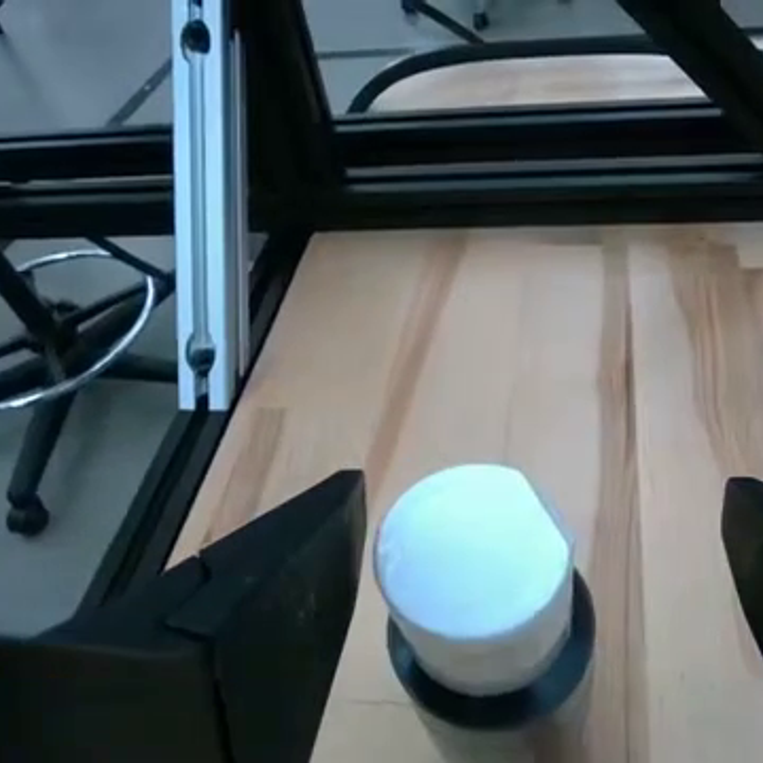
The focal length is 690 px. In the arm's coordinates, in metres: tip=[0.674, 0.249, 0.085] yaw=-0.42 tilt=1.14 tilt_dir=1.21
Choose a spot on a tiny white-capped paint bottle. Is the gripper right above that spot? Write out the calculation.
Tiny white-capped paint bottle: pixel (473, 577)
Spot straight below the gripper: (570, 709)
Gap right in the image ≈ -0.011 m
Gap up in the image ≈ -0.018 m, ignoring height (the point only appears above the landing spot because of the viewpoint)
Image right, in the arm's axes = (cos(yaw), sin(yaw)) = (cos(-0.42), sin(-0.42)) = (0.913, -0.408)
Image up, in the arm's axes = (-sin(yaw), cos(yaw)) = (0.408, 0.913)
Move = gap right × image right + gap up × image up = -0.011 × (0.913, -0.408) + (-0.018) × (0.408, 0.913) = (-0.017, -0.012) m
Goal = tip + move = (0.674, 0.249) + (-0.017, -0.012) = (0.657, 0.237) m
Distance to move = √((-0.017)² + (-0.012)²) = 0.021 m
Lined up (within 0.02 m)? 0.021 ≥ 0.02, so no
